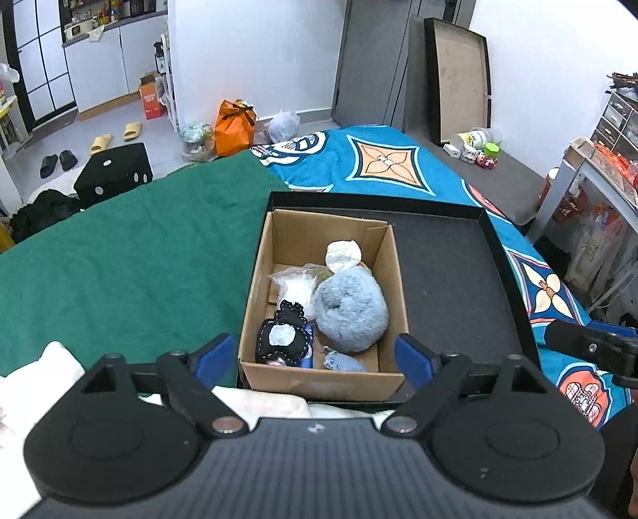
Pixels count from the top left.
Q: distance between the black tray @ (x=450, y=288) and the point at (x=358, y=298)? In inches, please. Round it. 8 in
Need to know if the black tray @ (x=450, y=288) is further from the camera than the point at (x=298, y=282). yes
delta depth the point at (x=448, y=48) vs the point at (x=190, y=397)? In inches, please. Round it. 23 in
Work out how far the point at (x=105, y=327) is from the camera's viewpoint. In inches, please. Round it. 13 in
